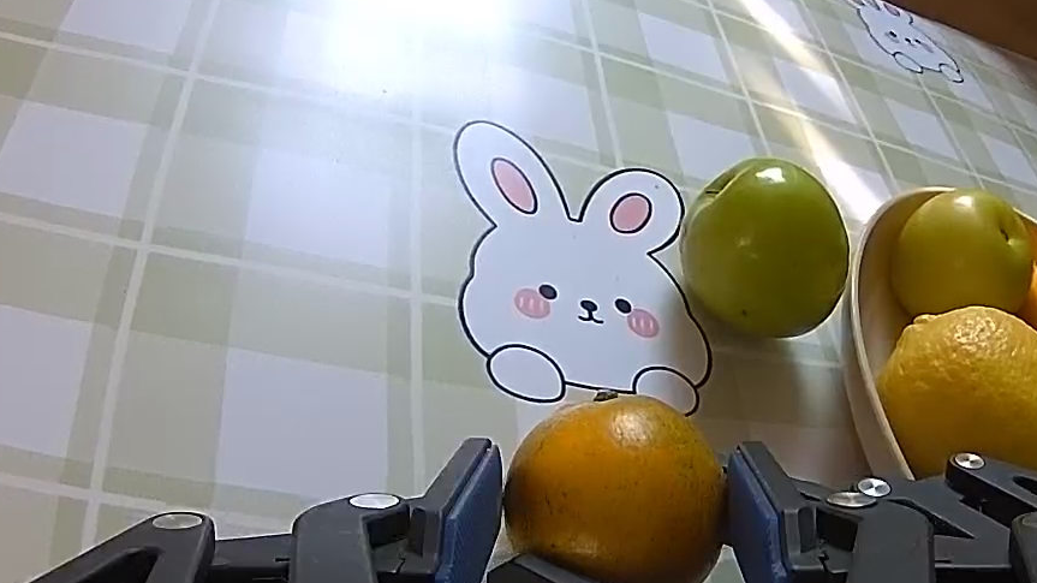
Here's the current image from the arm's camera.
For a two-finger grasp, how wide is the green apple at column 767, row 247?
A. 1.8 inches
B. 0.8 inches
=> A
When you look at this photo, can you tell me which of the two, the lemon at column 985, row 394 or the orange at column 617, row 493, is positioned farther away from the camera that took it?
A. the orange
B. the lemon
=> B
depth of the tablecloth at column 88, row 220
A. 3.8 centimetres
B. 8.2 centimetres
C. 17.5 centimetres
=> C
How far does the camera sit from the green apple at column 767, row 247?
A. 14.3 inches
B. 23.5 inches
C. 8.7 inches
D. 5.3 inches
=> C
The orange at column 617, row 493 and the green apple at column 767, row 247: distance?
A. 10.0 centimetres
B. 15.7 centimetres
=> A
